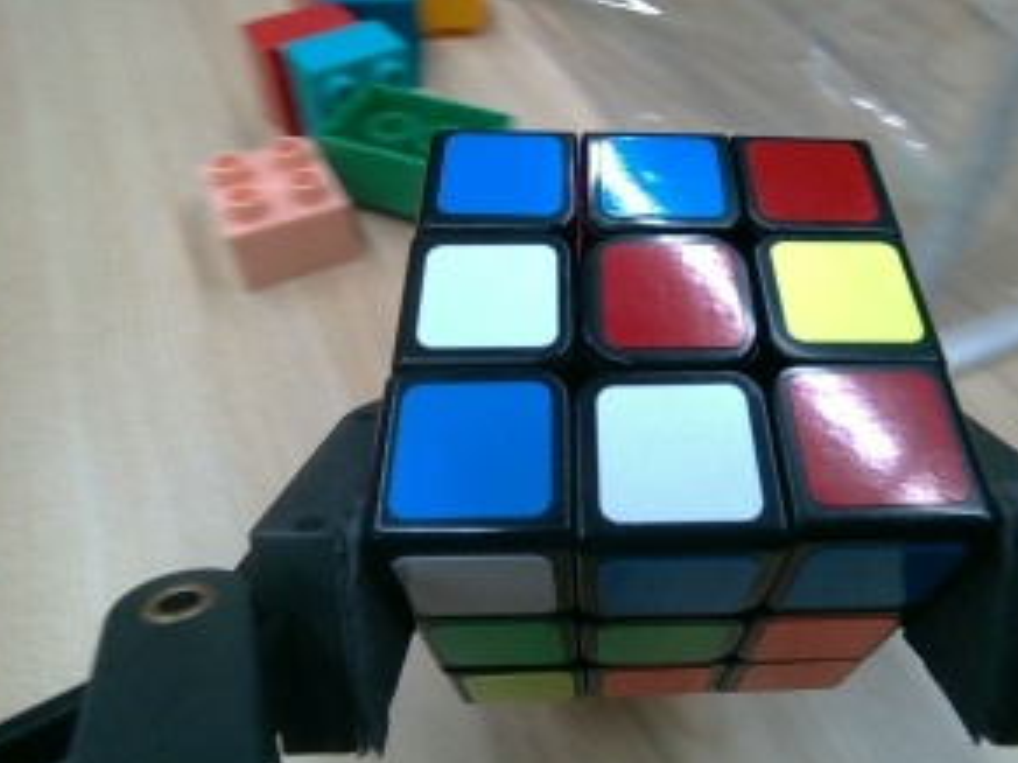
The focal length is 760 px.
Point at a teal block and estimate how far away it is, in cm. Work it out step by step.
Pixel: (351, 57)
Edges: (293, 88), (407, 56)
Apparent span = sqrt((407 - 293)^2 + (88 - 56)^2) = 118 px
True span ≈ 3.6 cm
Depth = focal length * true span / apparent span = 760 * 3.6 / 118 = 23.2 cm
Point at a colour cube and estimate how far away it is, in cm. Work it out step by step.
Pixel: (680, 502)
Edges: (386, 416), (960, 416)
Apparent span = 960 - 386 = 574 px
True span ≈ 5.6 cm
Depth = focal length * true span / apparent span = 760 * 5.6 / 574 = 7.4 cm
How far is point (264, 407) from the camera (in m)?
0.18
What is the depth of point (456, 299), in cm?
8.1
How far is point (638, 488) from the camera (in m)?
0.07
